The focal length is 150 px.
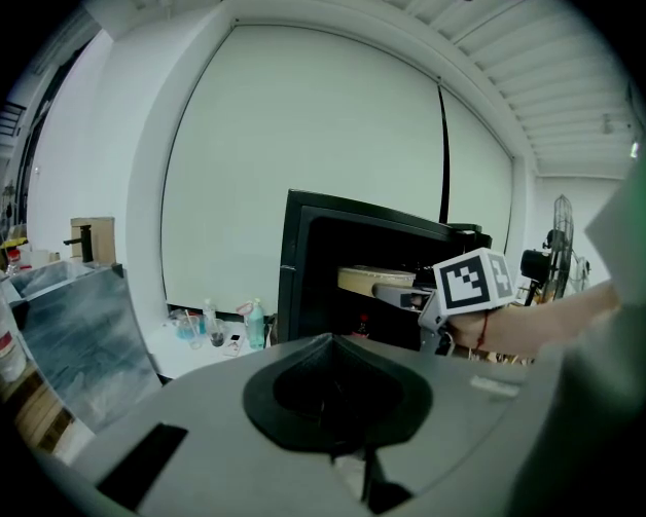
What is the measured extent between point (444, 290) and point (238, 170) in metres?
0.885

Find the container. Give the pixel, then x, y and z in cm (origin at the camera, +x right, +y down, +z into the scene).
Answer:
(374, 278), at (9.5, 3.6, 27.6)

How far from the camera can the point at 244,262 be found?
734mm

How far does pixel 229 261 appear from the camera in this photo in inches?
28.32

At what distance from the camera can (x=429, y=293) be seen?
18.8 cm

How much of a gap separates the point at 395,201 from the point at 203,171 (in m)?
1.056

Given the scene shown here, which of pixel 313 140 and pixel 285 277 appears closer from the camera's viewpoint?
pixel 285 277

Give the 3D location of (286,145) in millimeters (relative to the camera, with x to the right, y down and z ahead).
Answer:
(-186, -567, 672)

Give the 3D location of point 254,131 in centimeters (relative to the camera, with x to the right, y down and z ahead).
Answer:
(-35.1, -64.6, 62.6)

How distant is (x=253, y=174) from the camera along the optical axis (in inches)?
26.38

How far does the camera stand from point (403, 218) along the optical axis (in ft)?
0.787

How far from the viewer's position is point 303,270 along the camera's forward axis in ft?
0.750

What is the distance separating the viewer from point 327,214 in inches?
8.53

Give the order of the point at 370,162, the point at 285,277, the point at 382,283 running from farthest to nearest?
1. the point at 370,162
2. the point at 382,283
3. the point at 285,277

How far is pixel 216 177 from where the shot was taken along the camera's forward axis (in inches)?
25.04

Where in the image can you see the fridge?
(335,264)

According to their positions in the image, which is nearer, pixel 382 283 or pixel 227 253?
pixel 382 283

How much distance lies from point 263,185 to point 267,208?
114 millimetres

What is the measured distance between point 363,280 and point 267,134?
837mm
